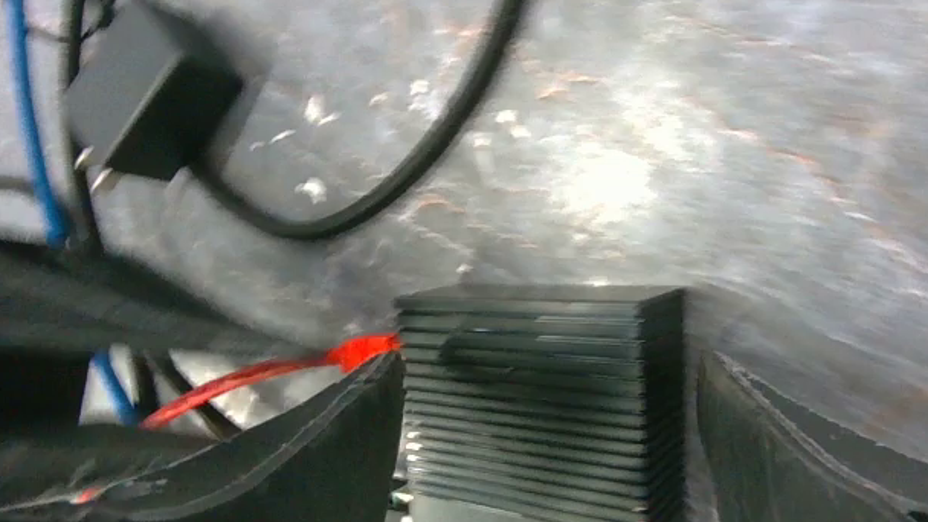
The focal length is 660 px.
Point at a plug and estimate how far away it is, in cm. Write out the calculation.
Position in the image: (151, 95)
Opposite edges: (104, 170), (197, 25)
Size in pixels = √((197 − 104)² + (170 − 25)²) = 172 px
Real size ≈ 5.7 cm
Distance = focal length × real size / size in pixels = 660 × 5.7 / 172 = 21.9 cm
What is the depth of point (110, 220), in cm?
27.2
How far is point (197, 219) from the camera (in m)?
0.244
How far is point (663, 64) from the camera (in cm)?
15.3
